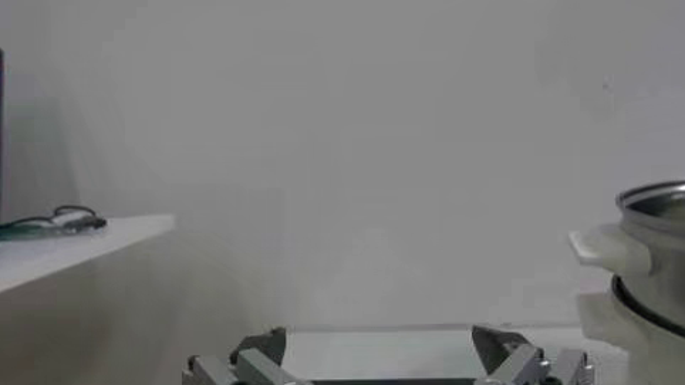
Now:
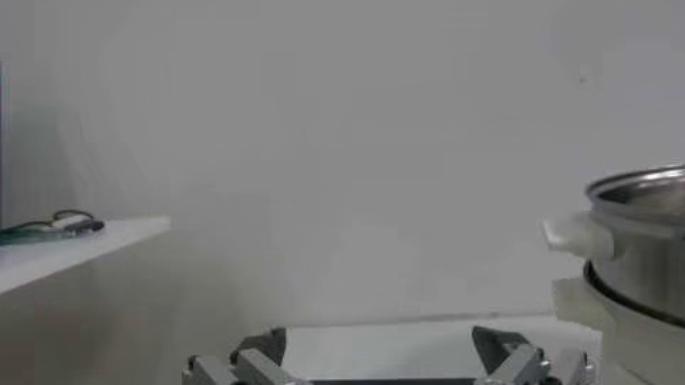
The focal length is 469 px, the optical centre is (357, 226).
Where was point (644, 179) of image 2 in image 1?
[678, 190]
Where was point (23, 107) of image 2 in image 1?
[26, 98]
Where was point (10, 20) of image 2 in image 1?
[15, 8]
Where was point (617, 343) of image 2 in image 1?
[650, 365]
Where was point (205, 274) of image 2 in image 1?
[208, 275]
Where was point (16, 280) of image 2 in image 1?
[12, 280]
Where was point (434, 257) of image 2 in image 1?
[445, 264]
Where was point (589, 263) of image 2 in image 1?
[617, 278]
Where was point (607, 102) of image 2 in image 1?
[631, 109]
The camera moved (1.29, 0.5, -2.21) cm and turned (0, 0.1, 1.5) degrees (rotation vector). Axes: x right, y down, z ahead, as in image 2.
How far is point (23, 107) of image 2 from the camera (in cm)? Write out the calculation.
Same point in image 1: (26, 98)
Lens distortion: small
With the camera's turn undone = (26, 98) rotated by (0, -0.1, -1.5) degrees = (22, 107)
Shift in x = 22 − 23 = -1 px, too small to triangulate
Estimated depth ≈ 77.4 cm
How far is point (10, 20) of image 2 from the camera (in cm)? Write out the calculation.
Same point in image 1: (15, 8)
Lens distortion: small
With the camera's turn undone = (15, 8) rotated by (0, -0.1, -1.5) degrees = (8, 17)
Shift in y = 17 − 20 = -3 px, too small to triangulate
Estimated depth ≈ 74.7 cm
